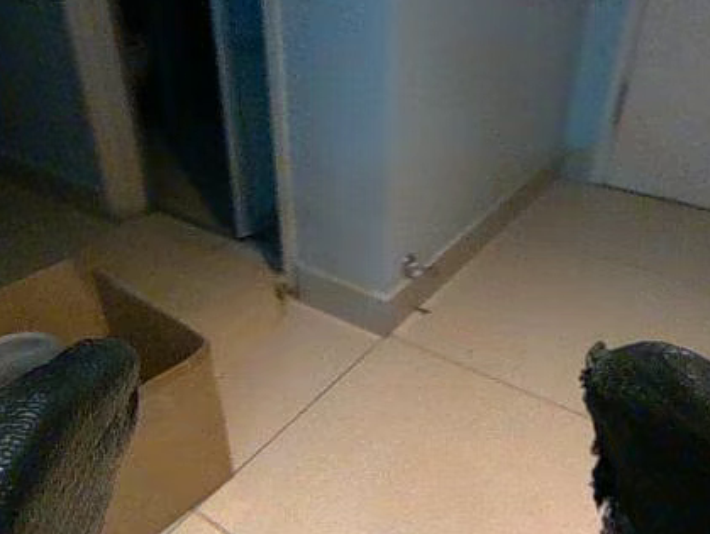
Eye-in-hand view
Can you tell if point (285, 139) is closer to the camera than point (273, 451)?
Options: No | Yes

No

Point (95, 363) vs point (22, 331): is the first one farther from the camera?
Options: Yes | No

No

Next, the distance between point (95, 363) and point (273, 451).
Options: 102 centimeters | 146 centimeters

102 centimeters

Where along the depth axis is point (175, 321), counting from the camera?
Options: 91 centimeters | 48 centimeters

91 centimeters

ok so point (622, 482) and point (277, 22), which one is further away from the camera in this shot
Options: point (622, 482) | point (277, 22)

point (277, 22)

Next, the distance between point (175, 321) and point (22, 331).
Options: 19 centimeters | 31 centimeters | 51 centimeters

31 centimeters

